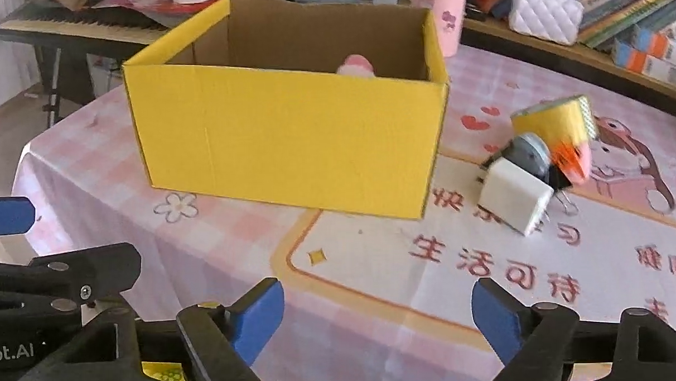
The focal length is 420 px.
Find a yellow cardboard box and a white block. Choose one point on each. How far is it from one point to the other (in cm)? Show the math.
Yellow cardboard box: pixel (243, 108), depth ~ 28.0 cm
White block: pixel (512, 194), depth ~ 32.1 cm
Difference in the image plane ~ 21.1 cm
Depth difference = 32.1 - 28.0 = 4.1 cm
Distance = sqrt(difference in the image plane**2 + depth difference**2) = sqrt(21.1**2 + 4.1**2) = 21.5 cm
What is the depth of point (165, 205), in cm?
31.7
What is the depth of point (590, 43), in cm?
66.6
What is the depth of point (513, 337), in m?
0.10
